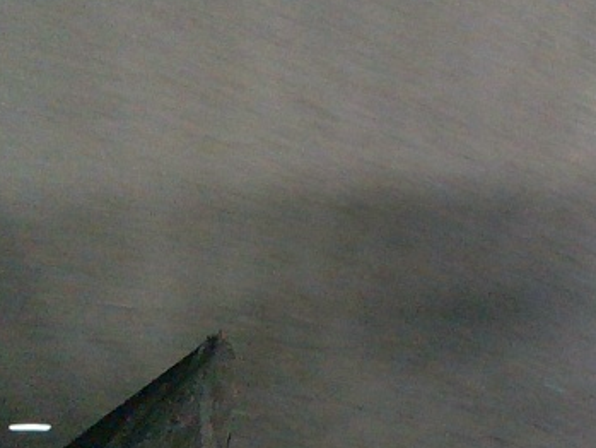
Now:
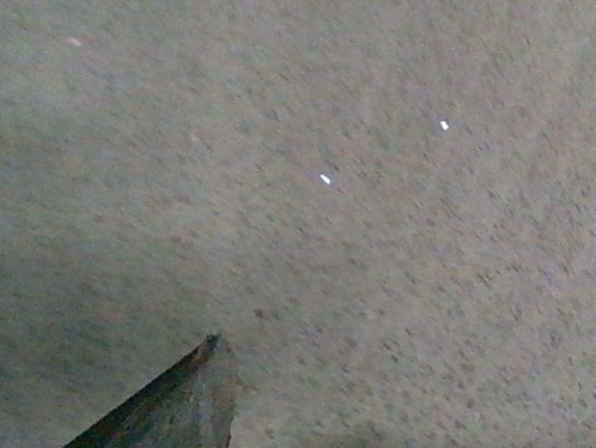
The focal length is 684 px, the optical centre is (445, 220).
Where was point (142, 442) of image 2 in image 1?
on the gripper
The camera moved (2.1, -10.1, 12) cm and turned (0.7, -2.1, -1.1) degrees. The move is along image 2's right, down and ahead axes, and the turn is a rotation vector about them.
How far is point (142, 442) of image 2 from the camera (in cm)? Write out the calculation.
Match in image 1: it moves with the camera, so can't triangulate
Depth by eye ~ 7.5 cm
